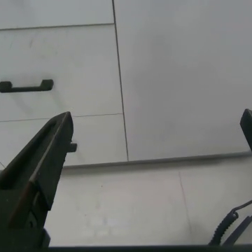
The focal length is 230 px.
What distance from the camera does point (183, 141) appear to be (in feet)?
2.052

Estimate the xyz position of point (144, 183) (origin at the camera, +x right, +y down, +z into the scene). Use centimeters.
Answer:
(6.1, 19.2, 75.3)

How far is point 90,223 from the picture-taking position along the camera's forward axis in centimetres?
68.3

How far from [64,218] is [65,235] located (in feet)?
0.155

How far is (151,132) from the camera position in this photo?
1.934 feet

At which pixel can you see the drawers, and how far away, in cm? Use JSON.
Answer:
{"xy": [23, 70], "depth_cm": 43.4}

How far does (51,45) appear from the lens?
1.301 ft

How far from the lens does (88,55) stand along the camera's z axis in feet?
1.350

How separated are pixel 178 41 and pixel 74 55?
18.5cm

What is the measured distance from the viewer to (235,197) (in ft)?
2.322

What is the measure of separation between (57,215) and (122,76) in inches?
19.41

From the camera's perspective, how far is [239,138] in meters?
0.628

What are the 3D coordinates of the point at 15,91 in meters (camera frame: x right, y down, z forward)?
(-0.210, -0.064, 0.449)

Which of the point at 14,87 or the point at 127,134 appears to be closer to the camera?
the point at 14,87

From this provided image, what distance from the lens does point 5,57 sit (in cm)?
41.1

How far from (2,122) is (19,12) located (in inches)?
10.84

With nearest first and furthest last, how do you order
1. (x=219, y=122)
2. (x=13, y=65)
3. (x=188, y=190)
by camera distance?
(x=13, y=65) < (x=219, y=122) < (x=188, y=190)
